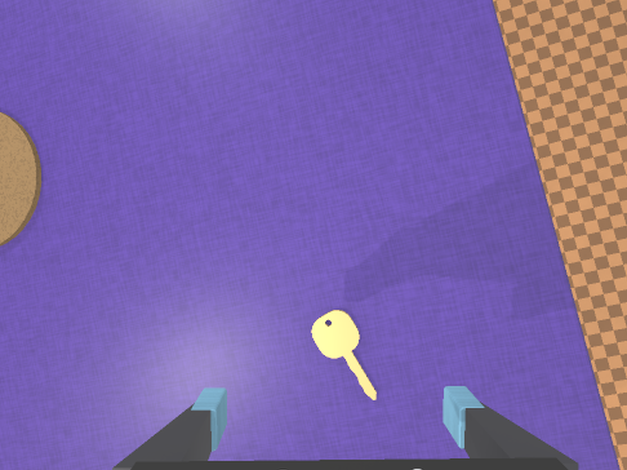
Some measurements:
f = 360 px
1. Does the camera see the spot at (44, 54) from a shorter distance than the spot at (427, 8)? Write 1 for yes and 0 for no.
0
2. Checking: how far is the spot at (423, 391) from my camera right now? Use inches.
roughly 8.2in
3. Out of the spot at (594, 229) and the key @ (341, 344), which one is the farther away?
the spot at (594, 229)
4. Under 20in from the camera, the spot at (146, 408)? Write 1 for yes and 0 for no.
1
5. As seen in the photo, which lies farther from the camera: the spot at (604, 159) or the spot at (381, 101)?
the spot at (604, 159)
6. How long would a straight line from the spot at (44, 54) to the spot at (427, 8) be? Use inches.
roughly 10.2in
